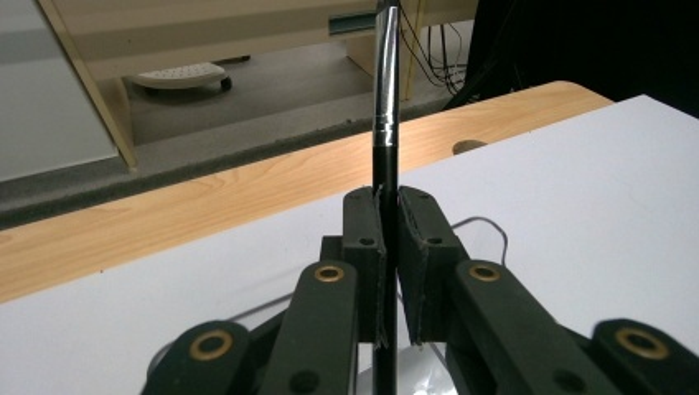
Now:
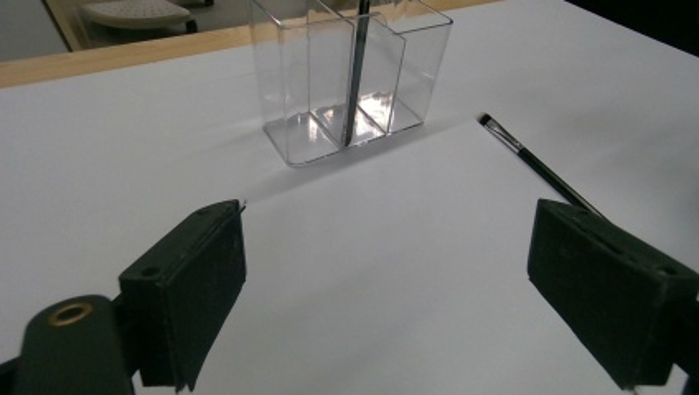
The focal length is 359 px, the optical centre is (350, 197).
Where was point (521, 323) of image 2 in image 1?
out of view
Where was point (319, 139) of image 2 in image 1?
out of view
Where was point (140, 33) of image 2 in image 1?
[177, 91]
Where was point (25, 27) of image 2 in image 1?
[61, 102]
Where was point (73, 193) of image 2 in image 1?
out of view
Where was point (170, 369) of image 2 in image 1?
on the gripper
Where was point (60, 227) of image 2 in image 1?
out of view
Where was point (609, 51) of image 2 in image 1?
out of view
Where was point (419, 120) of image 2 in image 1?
out of view
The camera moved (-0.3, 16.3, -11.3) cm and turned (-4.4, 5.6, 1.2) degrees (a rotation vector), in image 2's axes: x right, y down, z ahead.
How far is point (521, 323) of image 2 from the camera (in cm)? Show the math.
Same point in image 1: out of view, so can't triangulate
Depth ≈ 19.2 cm
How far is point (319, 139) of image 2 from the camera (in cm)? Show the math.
Same point in image 1: out of view, so can't triangulate
Depth ≈ 25.2 cm
